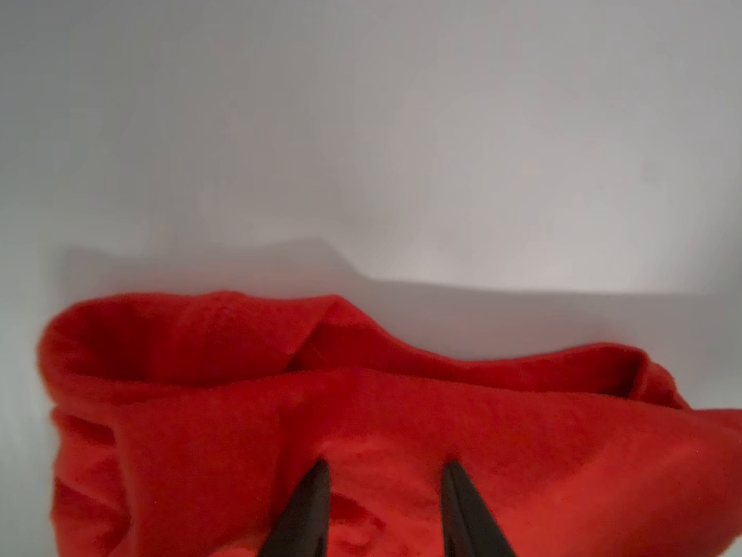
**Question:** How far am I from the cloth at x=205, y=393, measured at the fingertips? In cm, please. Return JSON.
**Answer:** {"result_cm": 4.9}

